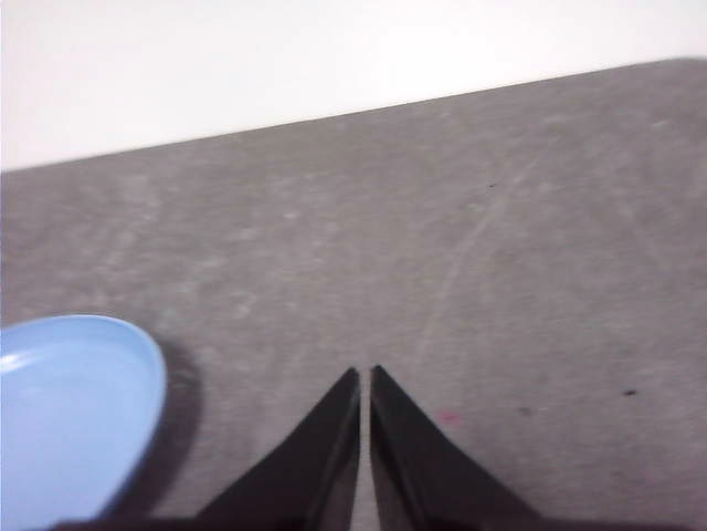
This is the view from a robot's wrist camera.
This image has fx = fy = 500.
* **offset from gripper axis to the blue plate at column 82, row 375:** 176 millimetres left, 107 millimetres down
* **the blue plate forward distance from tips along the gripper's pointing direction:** 164 millimetres
